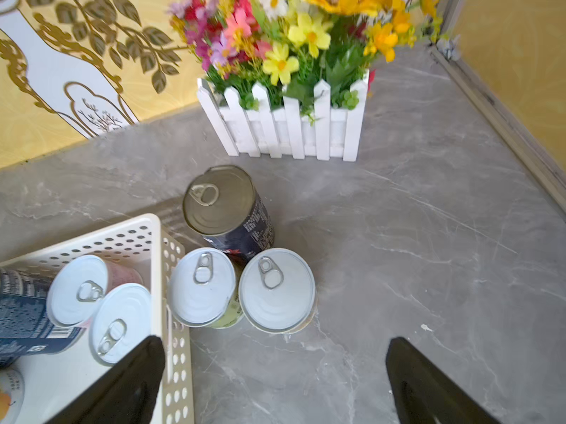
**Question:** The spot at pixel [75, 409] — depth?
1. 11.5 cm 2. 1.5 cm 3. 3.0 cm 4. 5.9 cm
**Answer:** 4.

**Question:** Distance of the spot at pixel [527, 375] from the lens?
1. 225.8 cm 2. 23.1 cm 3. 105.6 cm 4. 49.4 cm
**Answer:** 2.

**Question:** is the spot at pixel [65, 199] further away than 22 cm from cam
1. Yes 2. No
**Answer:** 1.

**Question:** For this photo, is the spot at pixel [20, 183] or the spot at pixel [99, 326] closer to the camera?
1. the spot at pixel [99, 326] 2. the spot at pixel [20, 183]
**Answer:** 1.

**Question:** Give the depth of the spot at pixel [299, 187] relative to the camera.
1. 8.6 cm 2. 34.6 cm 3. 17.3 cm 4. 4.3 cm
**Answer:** 2.

